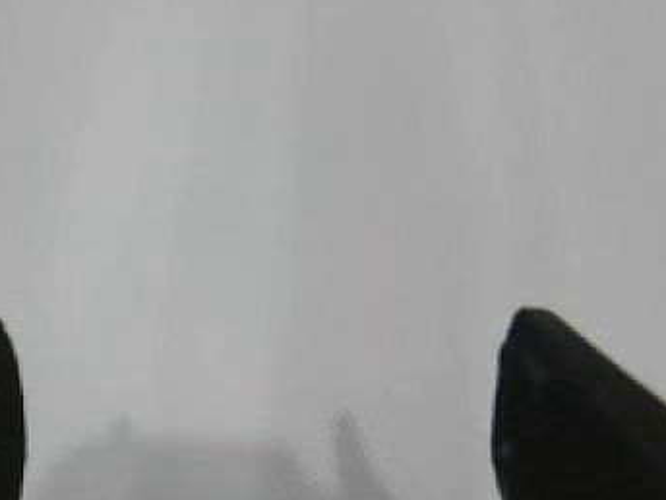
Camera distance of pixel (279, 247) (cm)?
31.7 centimeters
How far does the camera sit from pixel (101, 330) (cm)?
29.6 centimeters
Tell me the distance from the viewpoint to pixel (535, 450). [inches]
4.3 inches
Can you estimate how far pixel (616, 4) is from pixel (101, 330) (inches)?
9.6 inches
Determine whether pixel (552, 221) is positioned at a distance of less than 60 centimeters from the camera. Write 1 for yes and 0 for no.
1
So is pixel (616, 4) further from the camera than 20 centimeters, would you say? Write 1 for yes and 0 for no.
1
